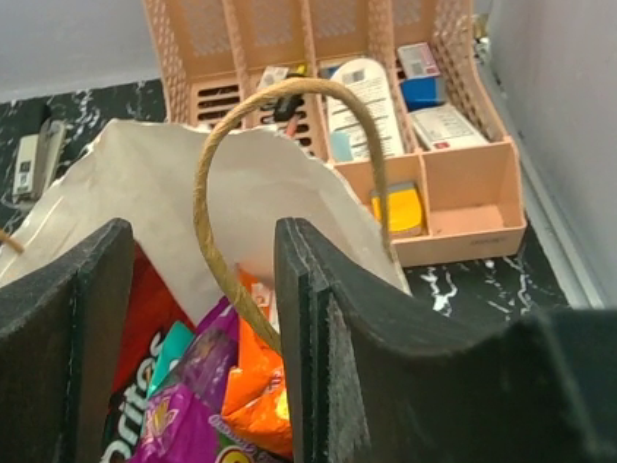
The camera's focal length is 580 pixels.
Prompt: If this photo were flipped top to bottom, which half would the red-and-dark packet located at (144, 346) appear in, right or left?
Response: left

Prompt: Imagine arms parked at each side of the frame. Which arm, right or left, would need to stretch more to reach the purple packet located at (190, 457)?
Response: right

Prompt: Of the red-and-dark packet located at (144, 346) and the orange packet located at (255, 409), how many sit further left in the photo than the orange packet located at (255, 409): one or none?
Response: one

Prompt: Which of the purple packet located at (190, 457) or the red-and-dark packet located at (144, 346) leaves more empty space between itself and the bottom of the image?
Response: the red-and-dark packet

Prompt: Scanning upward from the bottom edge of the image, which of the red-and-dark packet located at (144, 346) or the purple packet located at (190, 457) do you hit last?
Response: the red-and-dark packet

